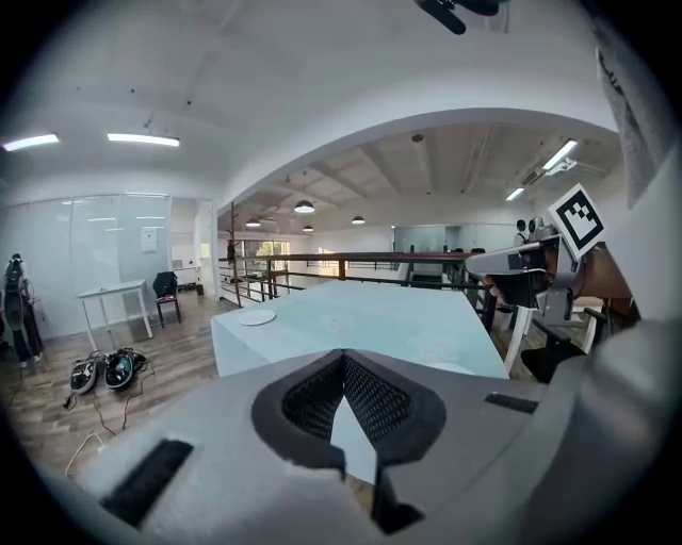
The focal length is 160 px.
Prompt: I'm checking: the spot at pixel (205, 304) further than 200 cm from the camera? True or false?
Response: True

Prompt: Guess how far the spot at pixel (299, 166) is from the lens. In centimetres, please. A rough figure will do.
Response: ~180 cm

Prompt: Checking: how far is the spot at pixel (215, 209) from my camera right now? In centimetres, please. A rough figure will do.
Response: ~300 cm

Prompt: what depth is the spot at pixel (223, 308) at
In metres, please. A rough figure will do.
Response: ~2.76 m

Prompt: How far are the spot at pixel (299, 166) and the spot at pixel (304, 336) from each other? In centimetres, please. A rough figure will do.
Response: ~207 cm

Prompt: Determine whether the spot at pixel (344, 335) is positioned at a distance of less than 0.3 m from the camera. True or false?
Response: False

